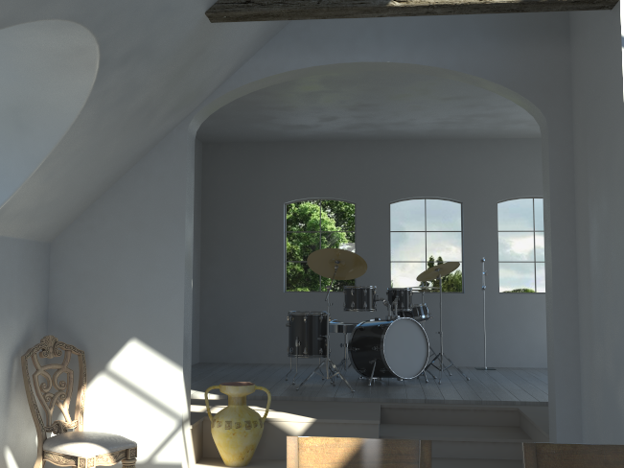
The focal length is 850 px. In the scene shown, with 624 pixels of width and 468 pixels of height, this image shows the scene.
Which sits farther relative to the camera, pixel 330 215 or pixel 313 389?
pixel 330 215

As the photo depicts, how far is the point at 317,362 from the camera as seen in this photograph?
1115 cm

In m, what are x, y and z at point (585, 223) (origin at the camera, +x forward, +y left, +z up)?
(5.64, -1.79, 0.07)

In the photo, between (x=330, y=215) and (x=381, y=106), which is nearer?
(x=381, y=106)

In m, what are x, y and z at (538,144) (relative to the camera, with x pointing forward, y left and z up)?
(11.08, -2.93, 1.16)

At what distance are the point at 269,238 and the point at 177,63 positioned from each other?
6147 millimetres

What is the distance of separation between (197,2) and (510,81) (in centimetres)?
241

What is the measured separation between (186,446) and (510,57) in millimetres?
3631

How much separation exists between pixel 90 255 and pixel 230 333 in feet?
17.2

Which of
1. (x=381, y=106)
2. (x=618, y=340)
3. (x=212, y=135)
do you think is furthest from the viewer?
(x=212, y=135)

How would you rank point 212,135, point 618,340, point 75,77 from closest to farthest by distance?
point 75,77
point 618,340
point 212,135

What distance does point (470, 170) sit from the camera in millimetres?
11140

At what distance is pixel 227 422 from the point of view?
20.8 ft

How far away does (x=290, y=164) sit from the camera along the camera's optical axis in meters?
11.3

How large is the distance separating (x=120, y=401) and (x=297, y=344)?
3006mm

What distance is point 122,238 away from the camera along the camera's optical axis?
619 centimetres

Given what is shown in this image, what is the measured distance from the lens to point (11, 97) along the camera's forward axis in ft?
15.6

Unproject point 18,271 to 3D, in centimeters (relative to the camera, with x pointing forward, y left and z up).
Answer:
(568, 198, -26)

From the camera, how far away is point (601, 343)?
208 inches

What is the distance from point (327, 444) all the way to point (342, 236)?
8.57 meters

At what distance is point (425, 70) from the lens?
622 centimetres

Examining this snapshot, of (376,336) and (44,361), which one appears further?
(376,336)

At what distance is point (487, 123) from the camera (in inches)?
398
